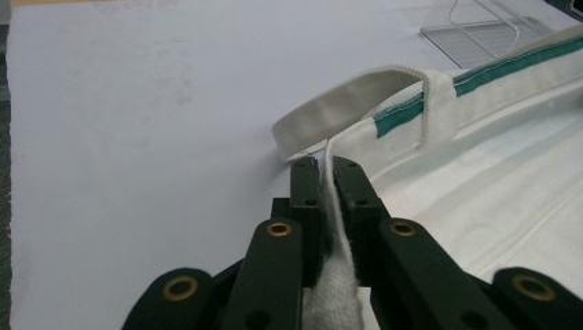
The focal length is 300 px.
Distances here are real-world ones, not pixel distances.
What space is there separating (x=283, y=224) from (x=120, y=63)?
276 mm

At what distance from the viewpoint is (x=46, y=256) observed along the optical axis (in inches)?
6.66

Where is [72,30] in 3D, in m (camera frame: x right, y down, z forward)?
(-0.217, -0.133, 0.293)

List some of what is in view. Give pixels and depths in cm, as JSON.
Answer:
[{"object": "tray", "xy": [481, 24], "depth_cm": 44.3}]

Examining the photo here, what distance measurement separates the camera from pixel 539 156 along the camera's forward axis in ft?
0.805

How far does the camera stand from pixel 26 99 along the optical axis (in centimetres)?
23.4

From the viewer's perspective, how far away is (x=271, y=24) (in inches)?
13.97

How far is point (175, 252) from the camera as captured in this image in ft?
0.594

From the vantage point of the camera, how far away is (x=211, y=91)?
0.270m

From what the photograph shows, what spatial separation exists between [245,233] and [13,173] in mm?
159

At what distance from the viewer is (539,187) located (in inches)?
9.02

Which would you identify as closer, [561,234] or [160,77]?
[561,234]

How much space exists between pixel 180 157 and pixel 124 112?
0.067 m

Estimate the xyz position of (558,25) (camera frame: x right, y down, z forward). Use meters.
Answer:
(0.435, -0.228, 0.483)

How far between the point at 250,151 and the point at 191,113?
6.3 cm

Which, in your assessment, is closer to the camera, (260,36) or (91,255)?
(91,255)

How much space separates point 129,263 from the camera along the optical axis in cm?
17.3

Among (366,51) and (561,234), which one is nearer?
(561,234)
